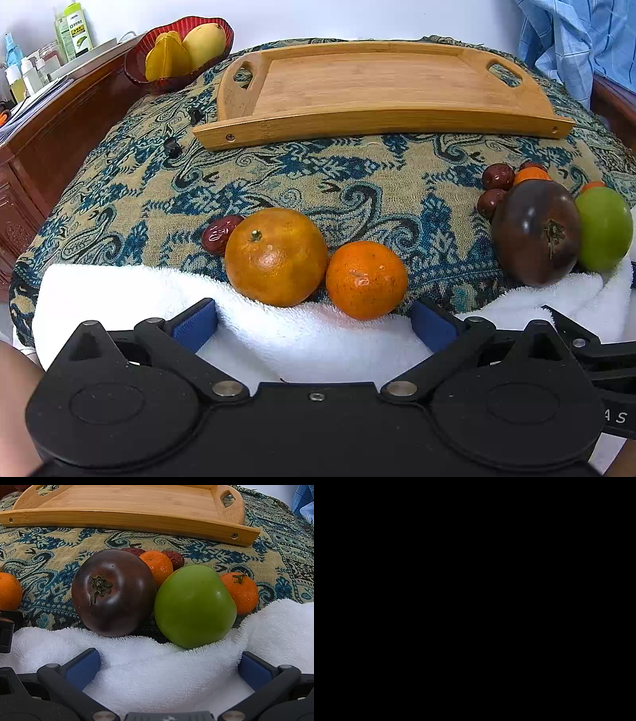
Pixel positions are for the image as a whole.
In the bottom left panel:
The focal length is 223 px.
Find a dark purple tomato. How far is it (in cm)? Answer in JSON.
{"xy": [112, 592], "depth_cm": 14.4}
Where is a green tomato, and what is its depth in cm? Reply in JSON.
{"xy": [194, 606], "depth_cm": 13.7}
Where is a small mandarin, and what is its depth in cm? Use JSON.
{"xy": [159, 565], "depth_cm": 18.8}
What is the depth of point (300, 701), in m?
0.057
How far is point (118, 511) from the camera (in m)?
0.247
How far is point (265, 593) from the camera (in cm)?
21.1
